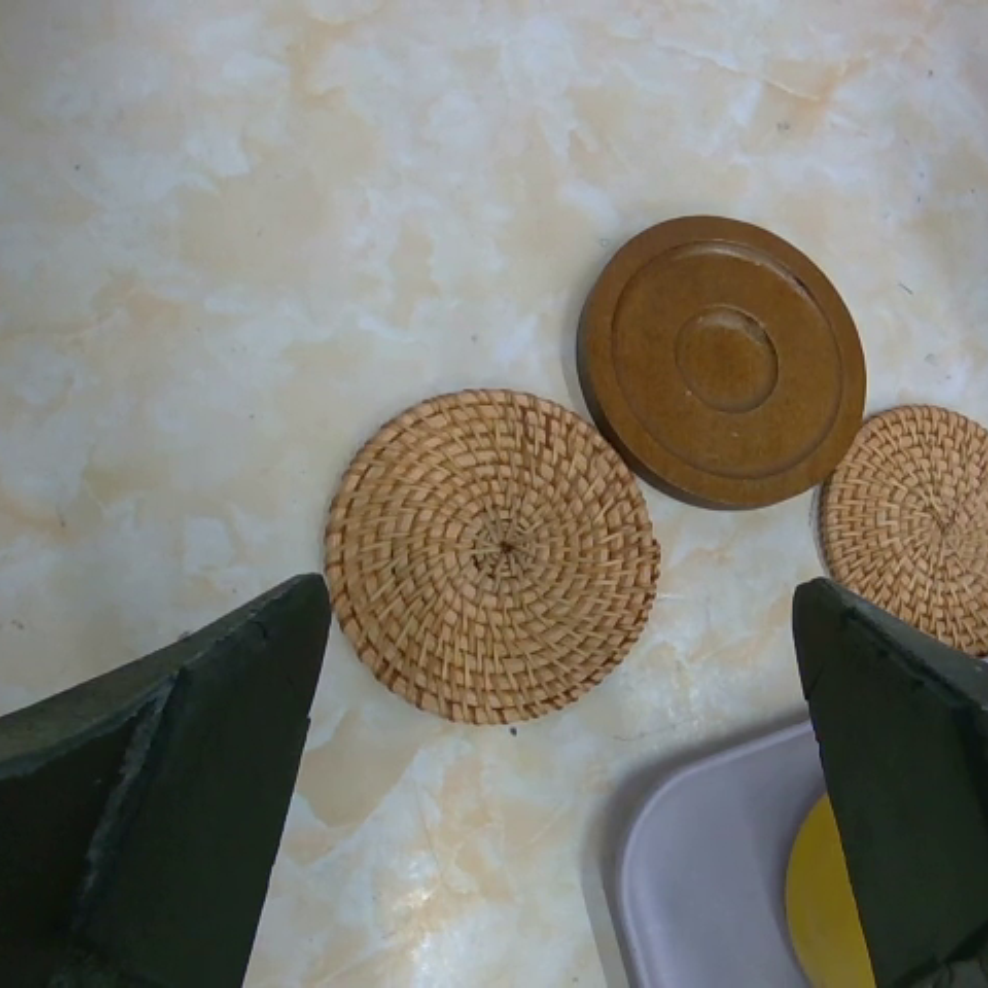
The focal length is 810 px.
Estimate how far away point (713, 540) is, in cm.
28.1
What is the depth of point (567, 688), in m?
0.25
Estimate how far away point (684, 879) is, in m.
0.25
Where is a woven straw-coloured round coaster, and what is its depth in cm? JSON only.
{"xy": [492, 554], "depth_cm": 25.6}
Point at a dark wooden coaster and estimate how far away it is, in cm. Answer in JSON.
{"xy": [721, 361], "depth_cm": 28.9}
